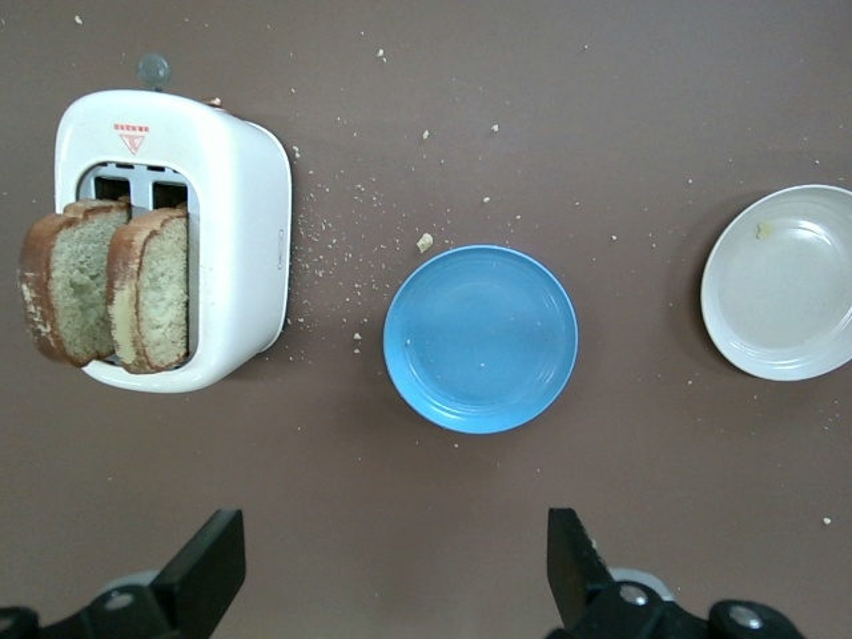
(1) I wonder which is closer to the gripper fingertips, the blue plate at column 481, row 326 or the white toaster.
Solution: the white toaster
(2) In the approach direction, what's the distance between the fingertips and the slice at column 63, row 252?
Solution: 0.161 meters
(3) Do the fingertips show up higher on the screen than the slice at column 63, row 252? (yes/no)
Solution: no
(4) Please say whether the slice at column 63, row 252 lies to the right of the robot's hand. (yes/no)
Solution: no
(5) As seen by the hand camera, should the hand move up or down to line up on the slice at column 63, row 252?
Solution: up
